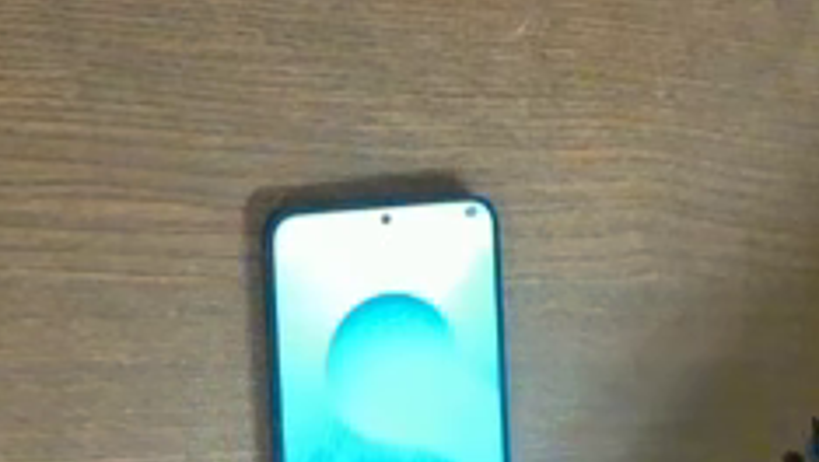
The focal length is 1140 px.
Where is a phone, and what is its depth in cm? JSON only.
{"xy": [383, 264], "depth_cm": 34.9}
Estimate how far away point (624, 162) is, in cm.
38.8
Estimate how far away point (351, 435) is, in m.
0.345
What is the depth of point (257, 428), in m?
0.346
